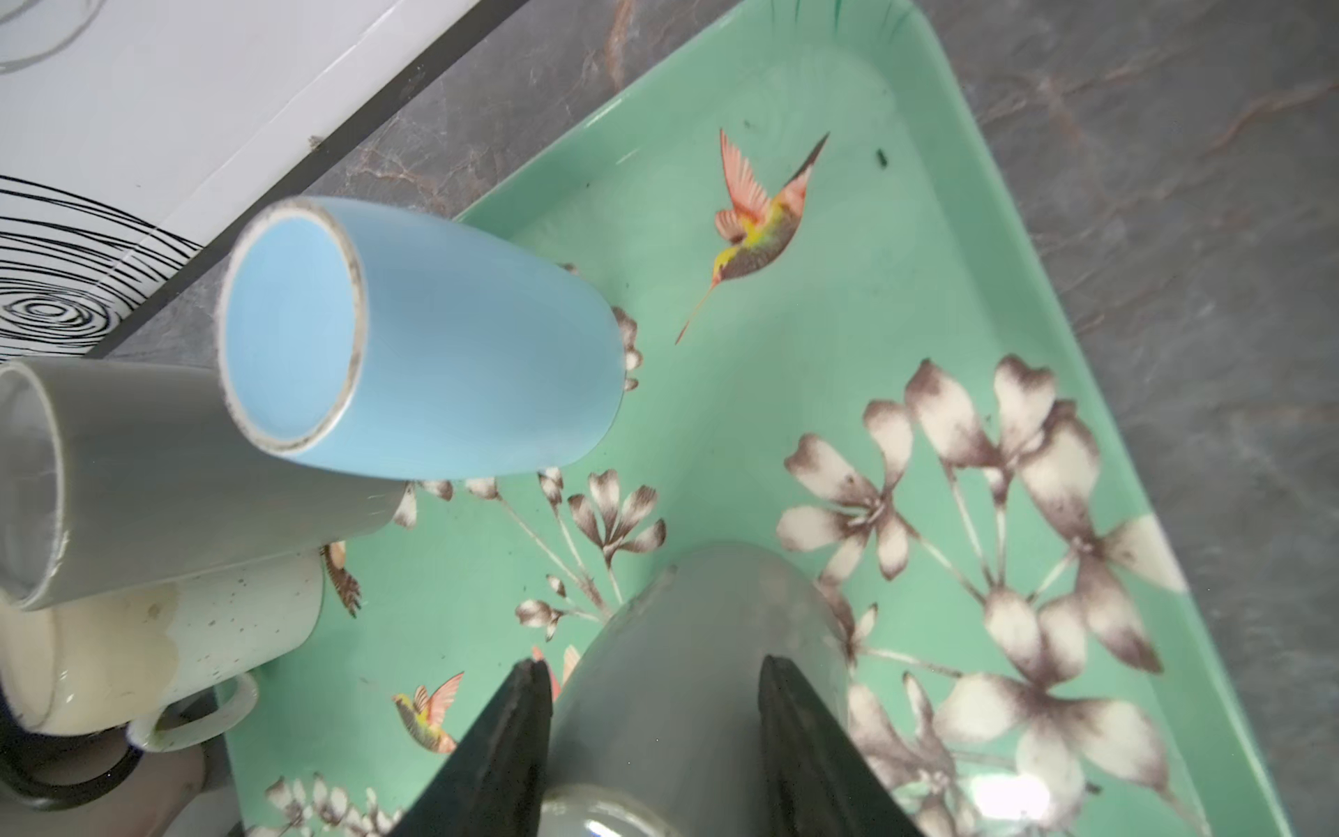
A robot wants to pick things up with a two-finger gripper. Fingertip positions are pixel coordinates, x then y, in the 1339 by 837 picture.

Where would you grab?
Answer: [[398, 508], [433, 175]]

